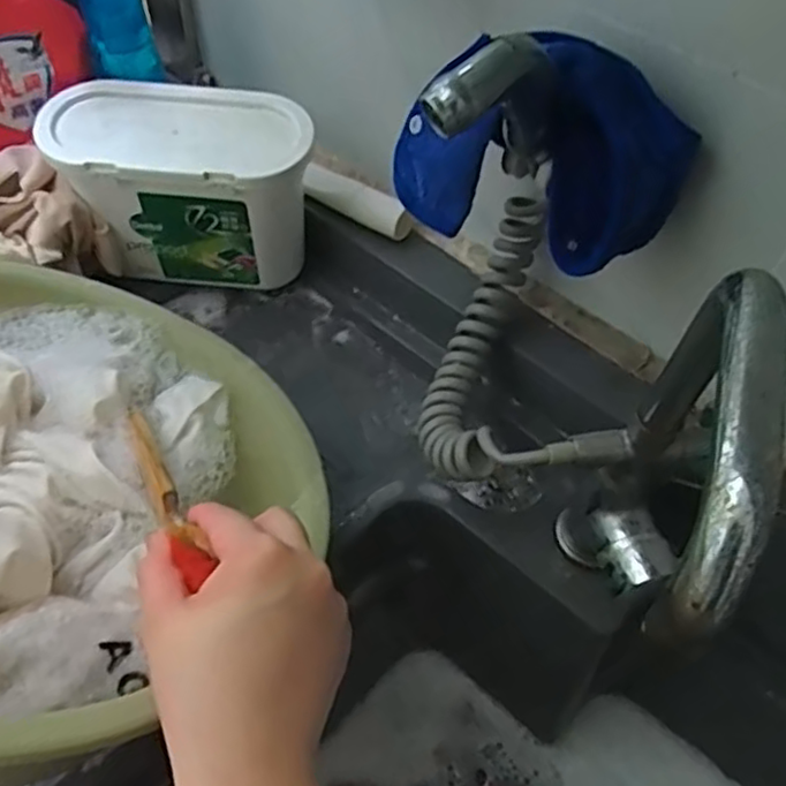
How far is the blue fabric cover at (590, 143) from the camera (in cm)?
44.2
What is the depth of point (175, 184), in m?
0.585
